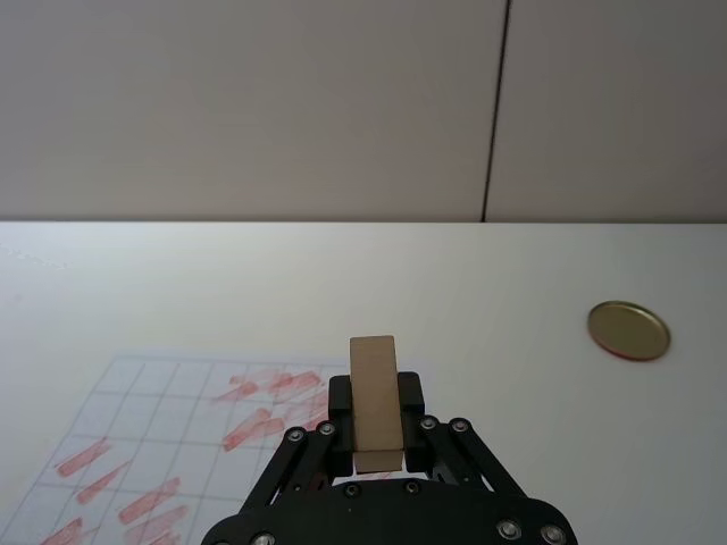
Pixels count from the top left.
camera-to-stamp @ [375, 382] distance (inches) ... 6.6
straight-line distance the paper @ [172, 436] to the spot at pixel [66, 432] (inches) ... 3.6
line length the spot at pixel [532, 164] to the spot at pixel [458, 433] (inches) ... 14.5
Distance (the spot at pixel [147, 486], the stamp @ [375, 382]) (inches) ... 10.0
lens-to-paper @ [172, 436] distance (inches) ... 13.8
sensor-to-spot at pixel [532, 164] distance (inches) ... 17.5
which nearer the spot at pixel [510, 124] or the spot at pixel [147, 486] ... spot at pixel [147, 486]
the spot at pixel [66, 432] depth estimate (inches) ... 14.2
